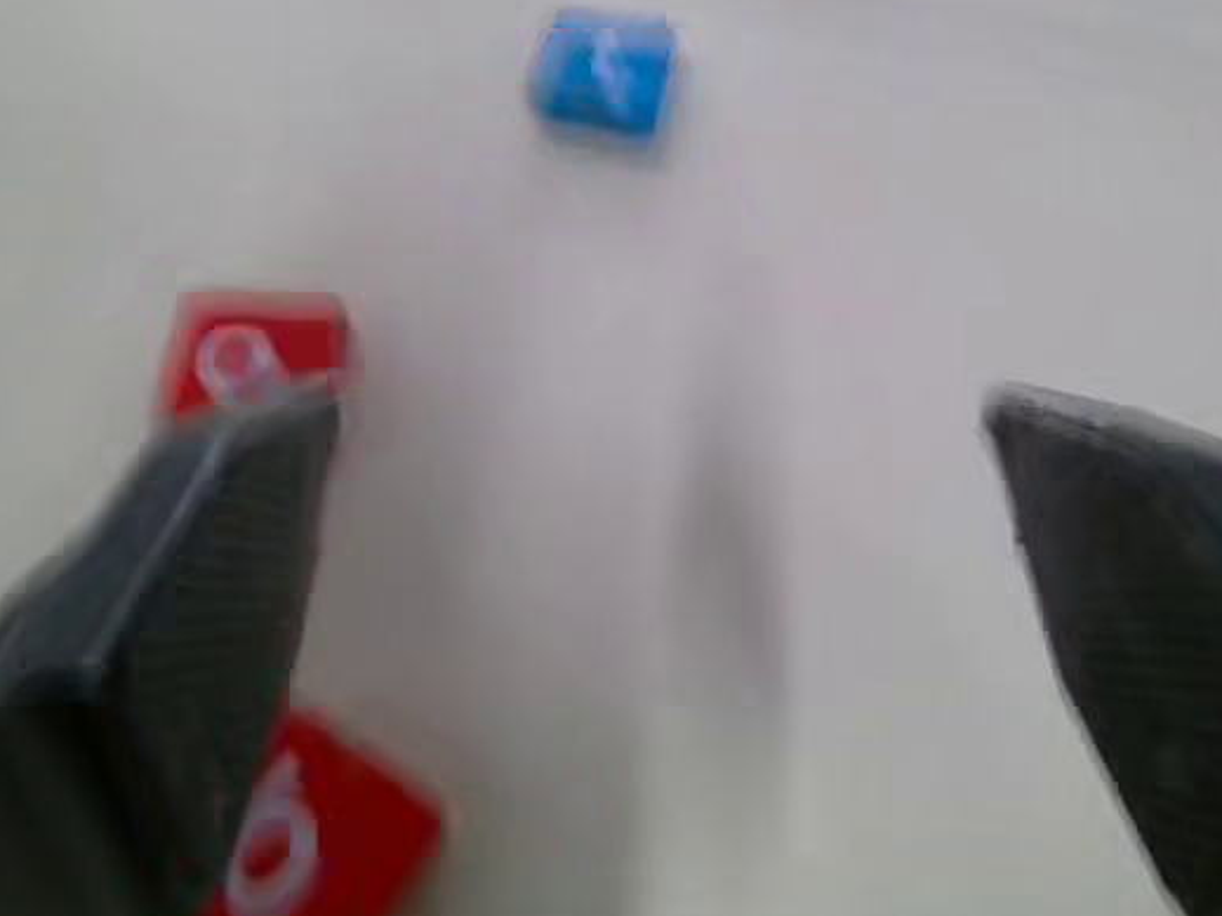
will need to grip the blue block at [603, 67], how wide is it roughly 3.1 centimeters
